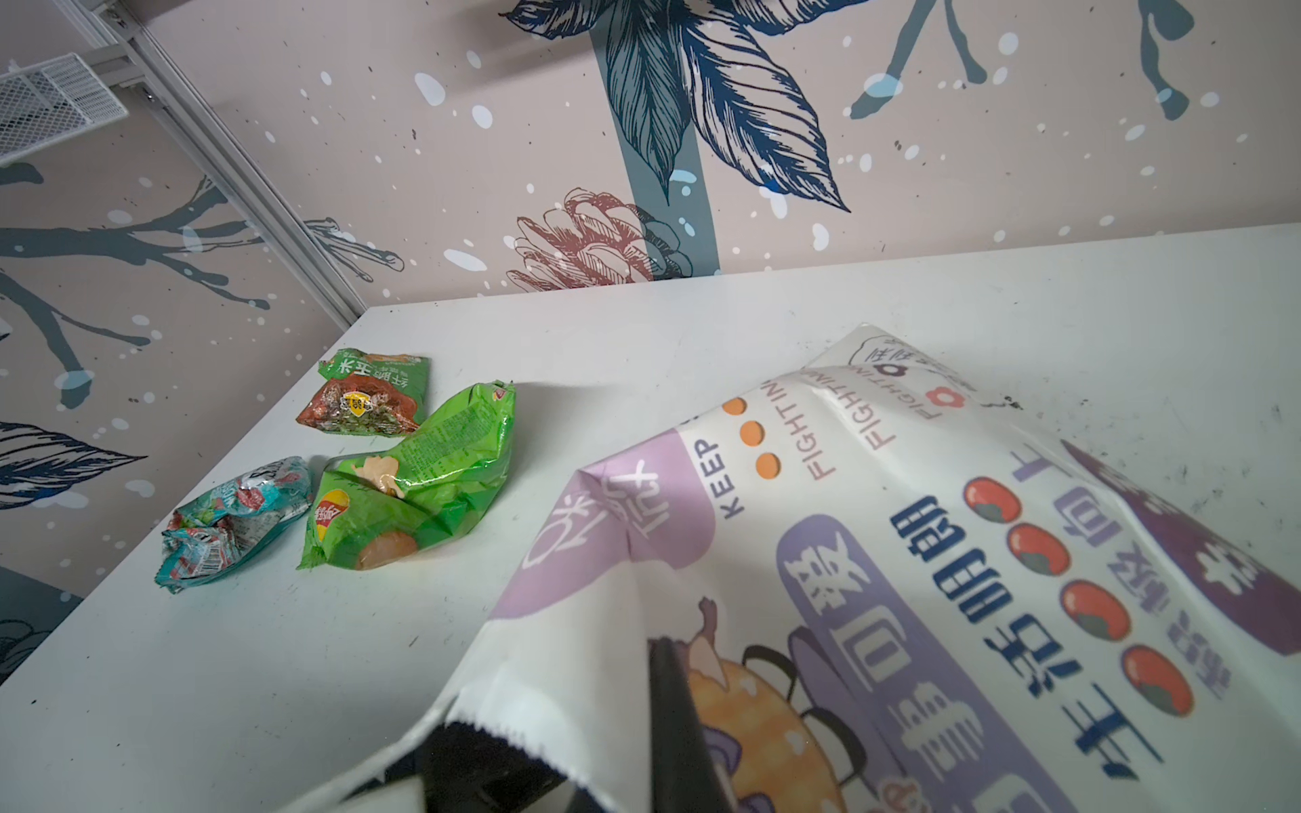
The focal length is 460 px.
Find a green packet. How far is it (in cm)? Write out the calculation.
Pixel: (408, 498)
Edges: (390, 449), (441, 542)
Size in pixels = sqrt((441 - 390)^2 + (542 - 449)^2) = 106 px
Real size: about 8.0 cm
Distance = focal length * real size / size in pixels = 460 * 8.0 / 106 = 34.7 cm
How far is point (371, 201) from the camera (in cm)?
63.1
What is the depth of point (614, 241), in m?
0.57
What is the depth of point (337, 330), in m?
0.78
